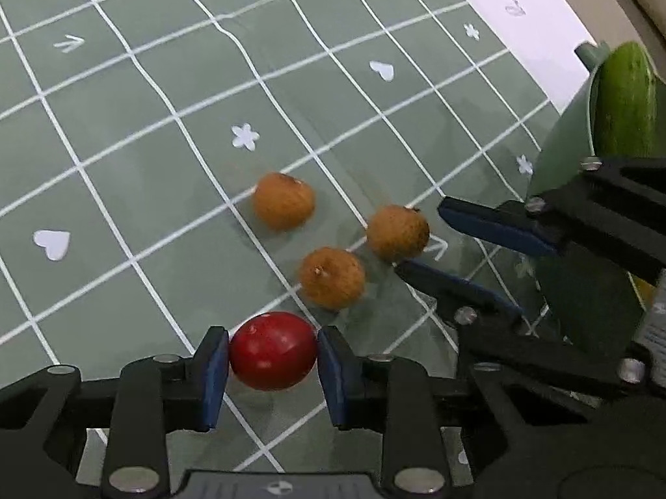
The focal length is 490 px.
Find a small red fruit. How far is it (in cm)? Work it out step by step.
Position in the image: (272, 349)
Endpoints: (273, 311), (273, 391)
Size in pixels = 391 − 311 = 80 px
Real size ≈ 2.4 cm
Depth = focal length × real size ÷ size in pixels = 490 × 2.4 ÷ 80 = 14.7 cm
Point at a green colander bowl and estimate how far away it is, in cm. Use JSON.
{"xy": [571, 153], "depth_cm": 19.4}
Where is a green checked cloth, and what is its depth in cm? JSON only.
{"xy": [48, 49], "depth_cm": 21.7}
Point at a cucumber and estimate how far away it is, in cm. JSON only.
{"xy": [626, 108], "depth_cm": 19.7}
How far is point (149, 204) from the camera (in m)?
0.204
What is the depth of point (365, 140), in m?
0.245
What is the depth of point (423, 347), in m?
0.214
